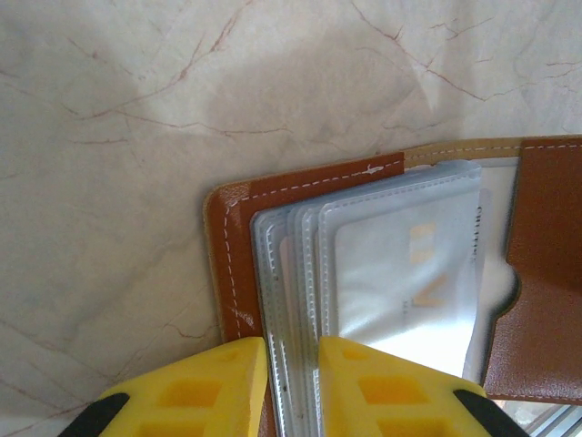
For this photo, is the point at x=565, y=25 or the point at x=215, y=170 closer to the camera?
The point at x=215, y=170
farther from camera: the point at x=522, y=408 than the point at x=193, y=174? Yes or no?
Yes
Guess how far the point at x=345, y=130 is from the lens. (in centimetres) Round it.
Approximately 9 cm
